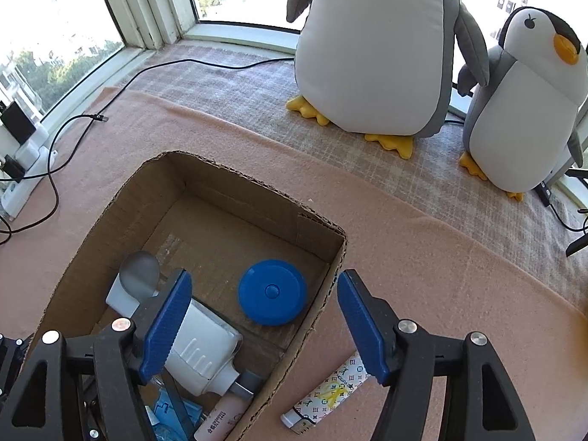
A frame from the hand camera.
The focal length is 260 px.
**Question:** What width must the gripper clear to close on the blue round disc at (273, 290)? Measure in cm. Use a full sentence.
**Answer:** The blue round disc at (273, 290) has a width of 4.9 cm.

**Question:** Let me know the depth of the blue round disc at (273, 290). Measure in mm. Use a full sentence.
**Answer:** The range from the camera to the blue round disc at (273, 290) is 181 mm.

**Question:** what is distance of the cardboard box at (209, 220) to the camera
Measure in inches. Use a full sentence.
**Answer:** The camera sees the cardboard box at (209, 220) at a depth of 9.1 in.

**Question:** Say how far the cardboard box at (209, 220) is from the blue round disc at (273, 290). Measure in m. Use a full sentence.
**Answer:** The Euclidean distance from the cardboard box at (209, 220) to the blue round disc at (273, 290) measures 0.088 m.

